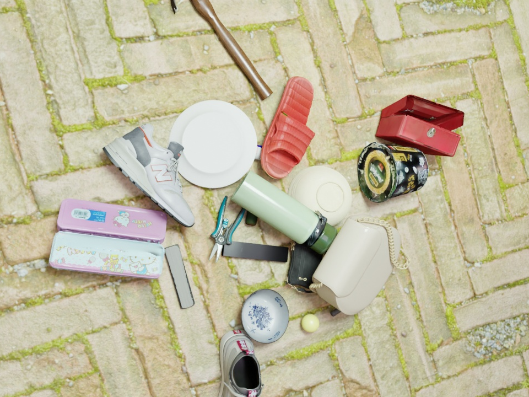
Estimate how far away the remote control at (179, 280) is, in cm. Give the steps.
Edge pixels: (170, 246), (188, 308)
Actual span across the line of sight ≈ 13.7 cm
Span in pixels = √((188 − 170)² + (308 − 246)²) = 65 px
Focal length ≈ 510 px
Depth = focal length × actual span / span in pixels = 510 × 13.7 / 65 = 107.5 cm
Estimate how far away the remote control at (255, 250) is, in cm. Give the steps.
Edge pixels: (223, 248), (288, 255)
Actual span across the line of sight ≈ 14.5 cm
Span in pixels = √((288 − 223)² + (255 − 248)²) = 65 px
Depth = focal length × actual span / span in pixels = 510 × 14.5 / 65 = 113.8 cm
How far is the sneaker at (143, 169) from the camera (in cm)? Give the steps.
Edge pixels: (105, 146), (192, 225)
Actual span across the line of sight ≈ 24.2 cm
Span in pixels = √((192 − 105)² + (225 − 146)²) = 118 px
Depth = focal length × actual span / span in pixels = 510 × 24.2 / 118 = 104.6 cm
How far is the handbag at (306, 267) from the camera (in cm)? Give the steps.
Edge pixels: (308, 247), (296, 290)
Actual span across the line of sight ≈ 10.0 cm
Span in pixels = √((308 − 296)² + (290 − 247)²) = 45 px
Depth = focal length × actual span / span in pixels = 510 × 10.0 / 45 = 113.3 cm
